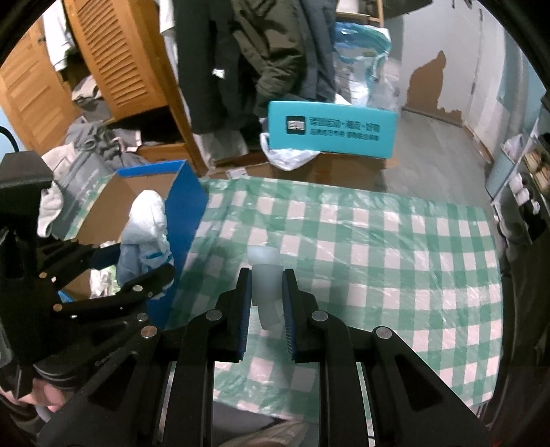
How far off is the spot at <275, 186> from whoever took this picture? Give it in m. No need to be exact. Just the number.

0.40

Tell me if the spot at <387, 178> is nearer to the camera than 0.35 m.

no

How far do you reckon the spot at <159, 160> is from the spot at <275, 186>? Give it in m. No need to be exact. Just the number.

0.84

How far does the camera sit from the spot at <220, 143>? Give it in m. No need to be exact. Just the number.

0.83

Depth comparison between the spot at <258, 97> and the spot at <159, 160>: which is farther?

spot at <159, 160>

Which has the larger depth value, the spot at <242, 188> or the spot at <240, 389>?

spot at <242, 188>

